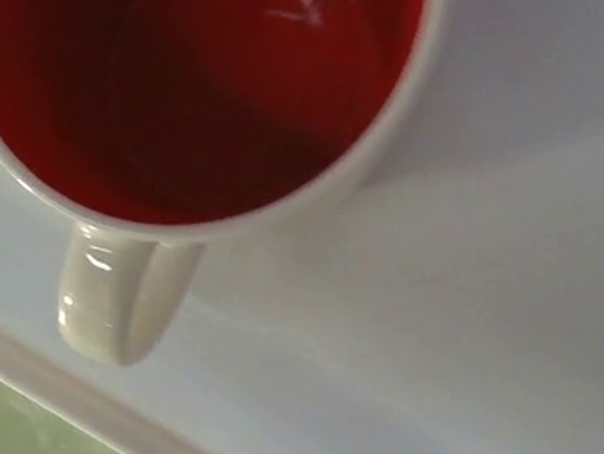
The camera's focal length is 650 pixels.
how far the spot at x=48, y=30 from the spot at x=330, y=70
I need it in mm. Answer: 74mm
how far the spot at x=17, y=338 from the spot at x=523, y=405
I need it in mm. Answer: 148mm
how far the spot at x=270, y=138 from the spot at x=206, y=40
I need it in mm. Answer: 33mm
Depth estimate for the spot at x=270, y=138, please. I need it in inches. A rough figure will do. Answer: 7in
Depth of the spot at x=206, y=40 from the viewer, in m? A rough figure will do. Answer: 0.18m
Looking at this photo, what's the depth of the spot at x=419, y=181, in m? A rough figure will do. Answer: 0.18m
